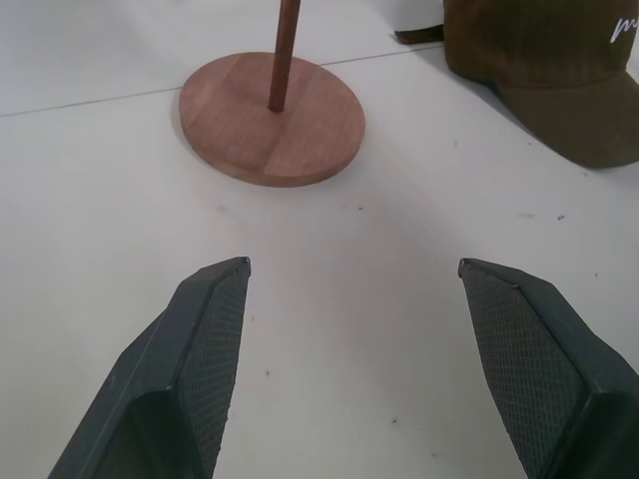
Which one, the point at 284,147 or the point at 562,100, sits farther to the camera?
the point at 562,100

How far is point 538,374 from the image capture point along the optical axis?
69 millimetres

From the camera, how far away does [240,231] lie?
0.817 feet

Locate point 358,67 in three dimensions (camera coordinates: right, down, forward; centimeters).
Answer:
(3.6, -16.4, 36.7)

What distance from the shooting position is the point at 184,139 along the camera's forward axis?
28.4 cm

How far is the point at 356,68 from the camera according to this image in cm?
36.5

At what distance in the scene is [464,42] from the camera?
1.198ft

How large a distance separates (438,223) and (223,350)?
0.744 feet

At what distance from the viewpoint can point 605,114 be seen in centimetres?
36.2

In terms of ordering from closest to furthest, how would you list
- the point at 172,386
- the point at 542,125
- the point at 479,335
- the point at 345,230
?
1. the point at 172,386
2. the point at 479,335
3. the point at 345,230
4. the point at 542,125

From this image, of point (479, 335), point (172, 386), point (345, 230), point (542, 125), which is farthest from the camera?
point (542, 125)

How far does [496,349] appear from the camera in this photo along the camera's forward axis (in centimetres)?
8.4

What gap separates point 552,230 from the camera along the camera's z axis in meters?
0.30

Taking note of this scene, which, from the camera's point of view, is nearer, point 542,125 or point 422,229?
point 422,229

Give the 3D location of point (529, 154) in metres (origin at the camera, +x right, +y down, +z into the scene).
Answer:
(0.185, -0.078, 0.344)

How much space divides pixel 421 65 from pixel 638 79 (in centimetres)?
27.7

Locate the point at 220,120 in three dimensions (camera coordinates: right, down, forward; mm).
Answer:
(-73, -88, 283)

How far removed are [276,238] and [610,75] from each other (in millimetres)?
356

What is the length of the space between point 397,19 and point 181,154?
0.984ft

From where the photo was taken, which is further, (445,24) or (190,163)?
(445,24)

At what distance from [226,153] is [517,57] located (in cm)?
28.0

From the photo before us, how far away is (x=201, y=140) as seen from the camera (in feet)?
0.89
